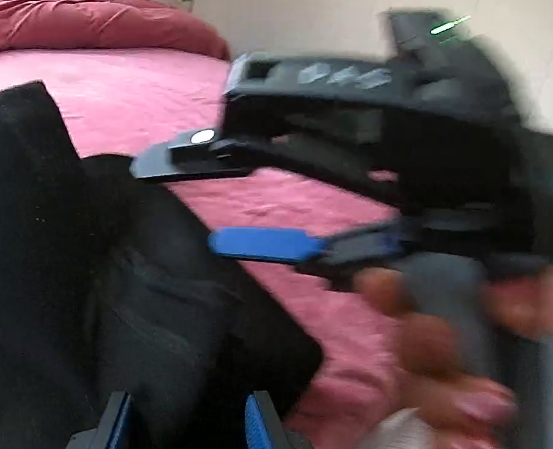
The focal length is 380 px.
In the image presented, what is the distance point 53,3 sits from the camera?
0.96 meters

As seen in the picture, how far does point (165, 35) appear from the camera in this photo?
1.31m

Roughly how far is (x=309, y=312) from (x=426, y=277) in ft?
0.56

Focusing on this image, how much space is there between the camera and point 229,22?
2114 millimetres

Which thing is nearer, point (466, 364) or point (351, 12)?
point (466, 364)

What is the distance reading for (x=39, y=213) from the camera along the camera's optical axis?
12.9 centimetres

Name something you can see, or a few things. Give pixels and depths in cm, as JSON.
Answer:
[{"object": "pink bed", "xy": [137, 88], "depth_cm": 66.0}]

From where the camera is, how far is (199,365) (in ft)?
0.40

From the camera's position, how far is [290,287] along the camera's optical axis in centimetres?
30.8

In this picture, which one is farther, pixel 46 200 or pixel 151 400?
pixel 46 200

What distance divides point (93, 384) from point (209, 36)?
170.9cm

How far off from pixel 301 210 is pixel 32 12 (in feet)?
3.71

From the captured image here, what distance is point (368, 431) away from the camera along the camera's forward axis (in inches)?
8.48

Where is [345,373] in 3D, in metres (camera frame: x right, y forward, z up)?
(0.052, 0.249, -0.101)

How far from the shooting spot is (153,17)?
1268mm

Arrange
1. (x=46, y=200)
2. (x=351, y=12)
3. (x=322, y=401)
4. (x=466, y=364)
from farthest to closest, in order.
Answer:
(x=351, y=12) → (x=322, y=401) → (x=46, y=200) → (x=466, y=364)

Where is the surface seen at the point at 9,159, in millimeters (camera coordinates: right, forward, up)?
(-106, 126, 33)

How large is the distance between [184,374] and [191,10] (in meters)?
2.67
